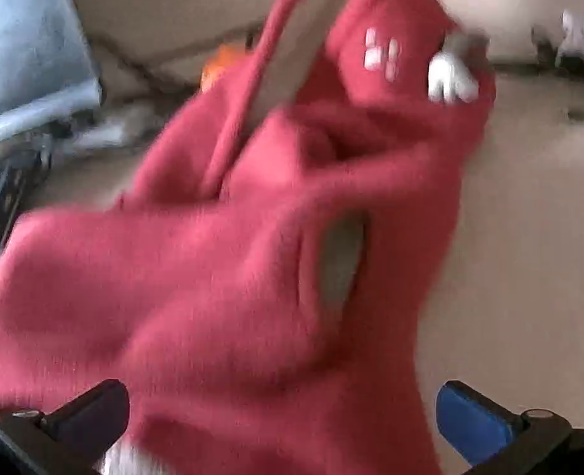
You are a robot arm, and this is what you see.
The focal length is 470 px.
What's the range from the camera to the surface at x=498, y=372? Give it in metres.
0.211 metres.
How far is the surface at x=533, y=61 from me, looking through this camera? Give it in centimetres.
35.6 centimetres.
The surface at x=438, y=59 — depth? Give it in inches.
10.8 inches.
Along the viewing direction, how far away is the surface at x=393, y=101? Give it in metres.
0.278 metres.
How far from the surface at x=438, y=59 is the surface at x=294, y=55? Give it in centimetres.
9.3 centimetres.
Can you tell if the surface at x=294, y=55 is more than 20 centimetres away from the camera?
Yes.
